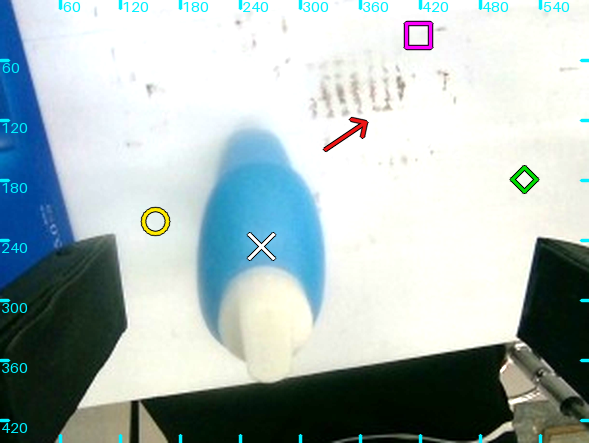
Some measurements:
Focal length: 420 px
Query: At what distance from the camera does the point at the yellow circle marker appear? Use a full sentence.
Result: Relative to the camera, the point at the yellow circle marker sits at a depth of 12.6 inches.
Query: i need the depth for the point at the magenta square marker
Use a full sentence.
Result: From the viewpoint of this photo, the point at the magenta square marker is 12.0 inches away.
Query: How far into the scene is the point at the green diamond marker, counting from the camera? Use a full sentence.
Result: The picture puts the point at the green diamond marker at a depth of 13.7 inches.
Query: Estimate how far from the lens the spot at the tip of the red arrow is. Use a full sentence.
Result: The spot at the tip of the red arrow lies at roughly 12.5 inches from the camera.
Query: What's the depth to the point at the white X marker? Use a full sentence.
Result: The range from the camera to the point at the white X marker is 6.2 inches.
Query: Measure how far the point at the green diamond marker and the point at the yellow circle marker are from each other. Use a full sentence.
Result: The point at the green diamond marker and the point at the yellow circle marker sit about 11.8 inches from each other.
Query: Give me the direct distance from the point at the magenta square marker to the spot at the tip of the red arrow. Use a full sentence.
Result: The actual distance between the point at the magenta square marker and the spot at the tip of the red arrow is close to 2.8 inches.
